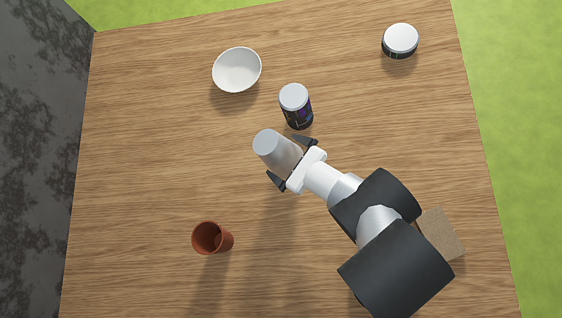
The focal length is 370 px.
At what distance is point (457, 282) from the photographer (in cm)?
72.7

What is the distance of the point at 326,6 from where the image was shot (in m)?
0.972

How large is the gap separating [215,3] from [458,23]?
48.71 inches

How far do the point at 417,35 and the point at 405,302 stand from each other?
646mm

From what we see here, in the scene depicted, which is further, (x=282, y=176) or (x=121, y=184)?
(x=121, y=184)

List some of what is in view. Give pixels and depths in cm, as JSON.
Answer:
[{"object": "can", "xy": [296, 106], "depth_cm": 76.8}, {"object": "bowl", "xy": [236, 69], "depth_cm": 96.1}, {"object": "cup", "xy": [211, 238], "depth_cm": 82.2}]

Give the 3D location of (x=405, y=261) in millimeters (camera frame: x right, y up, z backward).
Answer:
(153, -127, -452)

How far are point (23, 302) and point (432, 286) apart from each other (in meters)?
0.807

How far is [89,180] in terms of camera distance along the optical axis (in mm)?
948

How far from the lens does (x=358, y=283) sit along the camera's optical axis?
45.8 cm

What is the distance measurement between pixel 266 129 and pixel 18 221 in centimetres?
56.5

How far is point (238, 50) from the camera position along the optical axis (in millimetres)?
954

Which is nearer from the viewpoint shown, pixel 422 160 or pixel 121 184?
pixel 422 160

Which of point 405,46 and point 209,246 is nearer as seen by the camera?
point 209,246

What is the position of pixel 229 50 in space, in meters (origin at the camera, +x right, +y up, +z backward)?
(-0.133, 0.282, -0.951)

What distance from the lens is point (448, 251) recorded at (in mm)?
725

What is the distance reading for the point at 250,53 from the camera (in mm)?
947

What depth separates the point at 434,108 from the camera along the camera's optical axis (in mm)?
839
